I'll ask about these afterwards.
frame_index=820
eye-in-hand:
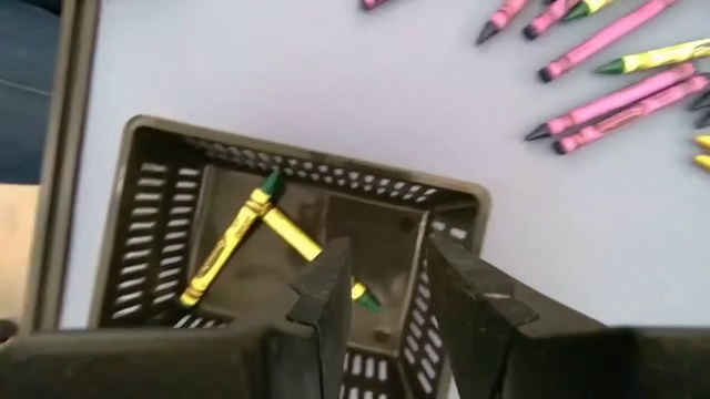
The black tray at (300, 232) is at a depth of 0.20m.
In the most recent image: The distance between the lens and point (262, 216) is 0.20m.
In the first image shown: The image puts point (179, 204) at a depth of 0.19m.
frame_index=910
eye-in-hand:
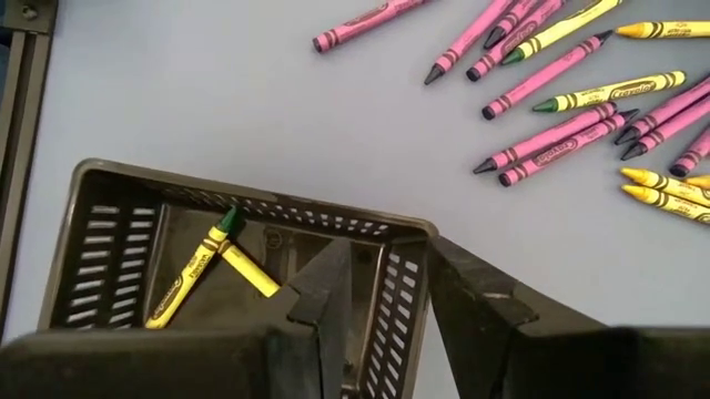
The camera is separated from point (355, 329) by 0.20m.
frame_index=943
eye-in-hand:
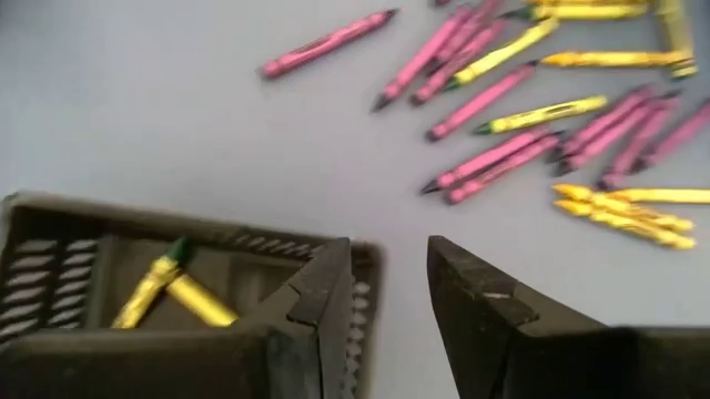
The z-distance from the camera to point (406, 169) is 0.22m.
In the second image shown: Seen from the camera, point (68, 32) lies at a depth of 0.21m.
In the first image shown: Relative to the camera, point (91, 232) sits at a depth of 0.21m.
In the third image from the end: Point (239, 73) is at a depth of 0.21m.
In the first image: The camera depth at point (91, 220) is 0.21m.
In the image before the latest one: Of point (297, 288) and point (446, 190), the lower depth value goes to point (297, 288).
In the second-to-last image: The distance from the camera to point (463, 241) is 0.21m.
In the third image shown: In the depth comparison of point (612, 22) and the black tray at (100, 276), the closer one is the black tray at (100, 276).
